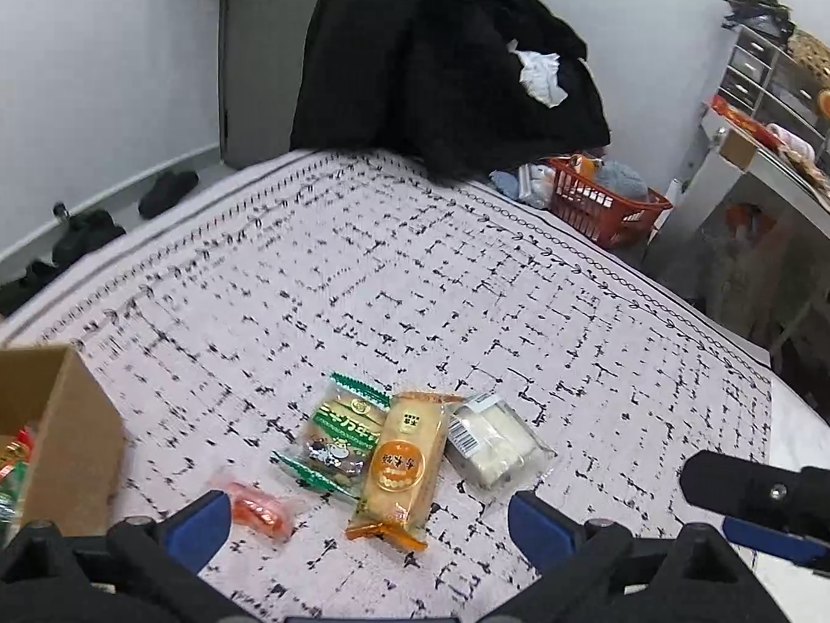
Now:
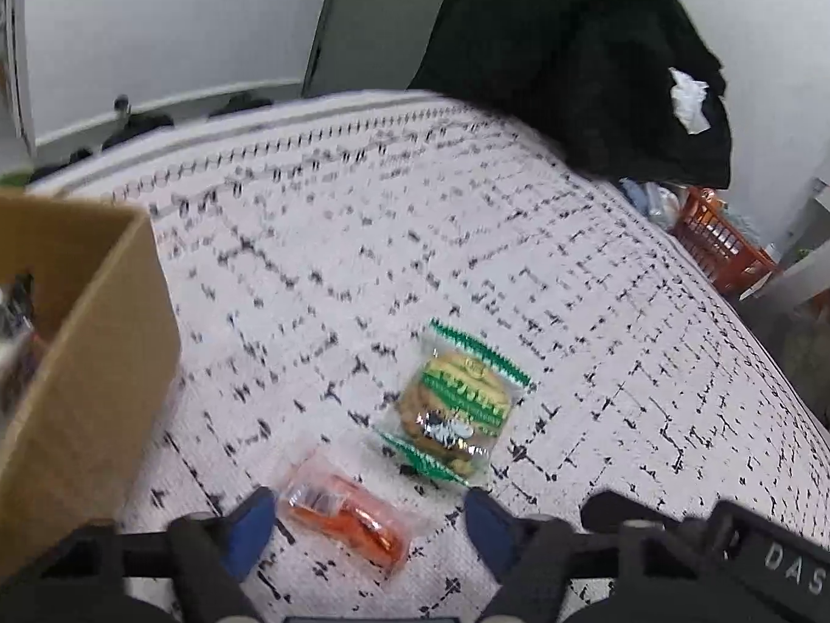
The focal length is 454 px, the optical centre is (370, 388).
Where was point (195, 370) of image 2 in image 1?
[140, 434]
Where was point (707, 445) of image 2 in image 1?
[578, 393]
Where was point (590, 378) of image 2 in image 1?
[442, 367]
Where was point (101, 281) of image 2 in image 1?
[59, 397]
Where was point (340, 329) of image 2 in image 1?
[232, 382]
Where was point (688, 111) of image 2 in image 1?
[542, 87]
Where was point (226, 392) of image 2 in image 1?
[162, 444]
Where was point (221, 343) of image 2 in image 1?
[154, 412]
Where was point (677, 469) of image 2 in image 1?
[538, 423]
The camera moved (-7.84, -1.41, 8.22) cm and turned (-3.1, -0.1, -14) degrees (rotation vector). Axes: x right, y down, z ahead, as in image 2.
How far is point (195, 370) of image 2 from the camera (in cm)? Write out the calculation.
In image 1: (140, 434)
Lens distortion: too large to triangulate
Depth ≈ 20.7 cm
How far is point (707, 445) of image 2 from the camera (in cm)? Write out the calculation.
In image 1: (578, 393)
Lens distortion: too large to triangulate
Depth ≈ 26.0 cm
